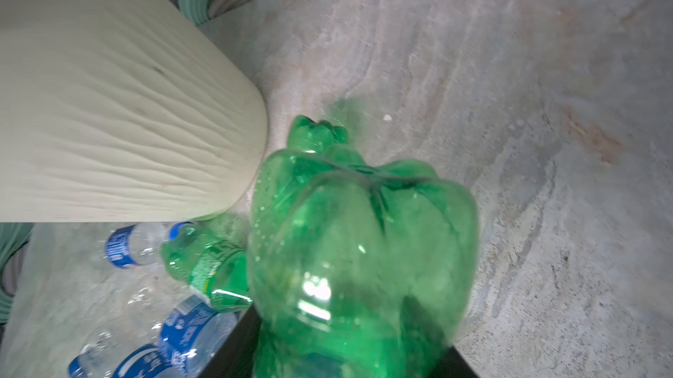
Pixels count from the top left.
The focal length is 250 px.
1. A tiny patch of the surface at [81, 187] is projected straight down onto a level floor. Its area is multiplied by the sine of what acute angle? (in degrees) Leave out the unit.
3
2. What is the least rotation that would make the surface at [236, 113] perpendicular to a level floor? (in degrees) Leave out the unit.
5
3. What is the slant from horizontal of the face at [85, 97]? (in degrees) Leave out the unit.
87
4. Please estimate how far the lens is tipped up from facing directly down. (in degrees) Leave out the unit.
24
